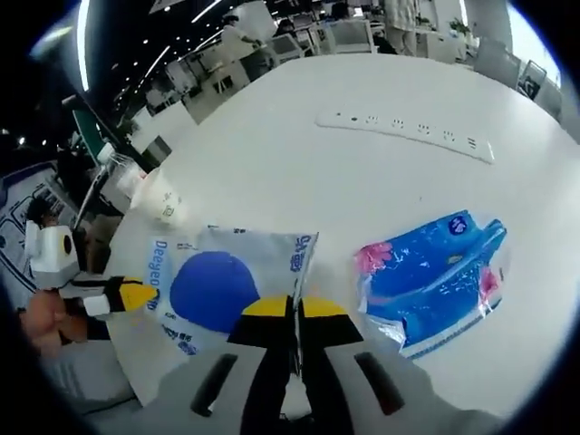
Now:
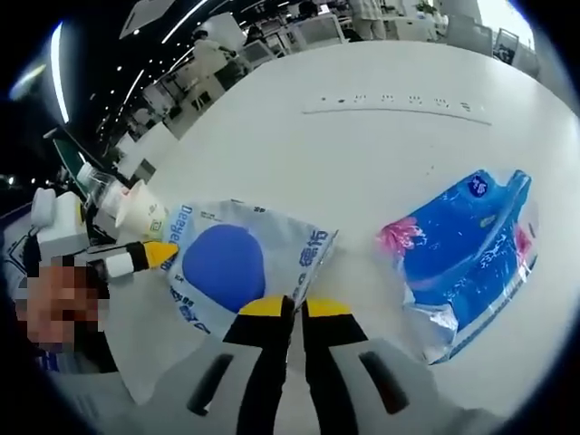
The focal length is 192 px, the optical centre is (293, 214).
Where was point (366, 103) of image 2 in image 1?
[376, 125]
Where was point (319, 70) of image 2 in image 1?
[340, 80]
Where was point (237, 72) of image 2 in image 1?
[263, 62]
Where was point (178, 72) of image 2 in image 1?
[203, 52]
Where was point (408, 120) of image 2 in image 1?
[411, 150]
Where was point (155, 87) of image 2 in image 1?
[179, 64]
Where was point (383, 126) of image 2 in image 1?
[386, 152]
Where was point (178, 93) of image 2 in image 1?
[201, 73]
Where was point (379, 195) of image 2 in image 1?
[366, 218]
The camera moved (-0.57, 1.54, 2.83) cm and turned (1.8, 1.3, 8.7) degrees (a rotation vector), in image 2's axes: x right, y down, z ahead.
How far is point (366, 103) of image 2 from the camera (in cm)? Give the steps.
Same point in image 1: (376, 125)
Lens distortion: too large to triangulate
Depth by eye ≈ 22.6 cm
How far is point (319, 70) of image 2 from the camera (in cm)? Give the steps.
Same point in image 1: (340, 80)
Lens distortion: too large to triangulate
Depth by eye ≈ 37.3 cm
